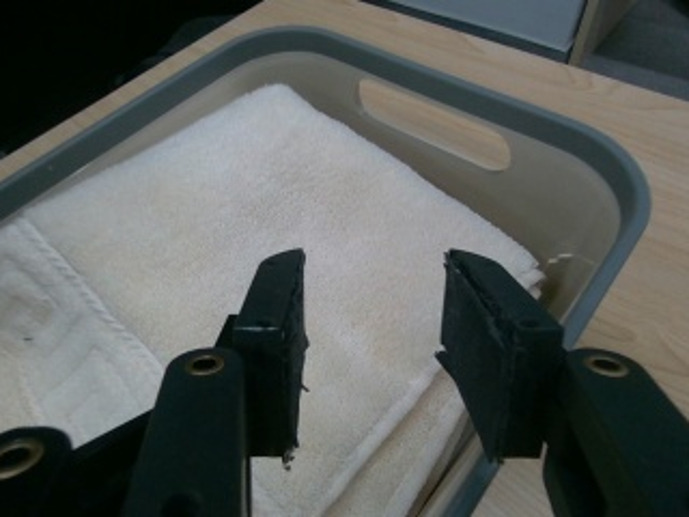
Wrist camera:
[request] How far from the spot at column 5, row 330 is the spot at column 569, row 487 in millimetres? Answer in JSON.
[reply] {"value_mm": 181}
[request] What distance is there between the spot at column 418, row 169 and the spot at column 250, row 358 in millimetres? Answer in JSON.
[reply] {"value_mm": 184}
[request] What is the depth value of the spot at column 371, row 158 in millimetres? Answer in JSON.
[reply] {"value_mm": 198}
[request] Say how much deeper the spot at column 418, row 169 sits than the spot at column 250, row 358. Answer in millimetres. Answer in JSON.
[reply] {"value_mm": 166}
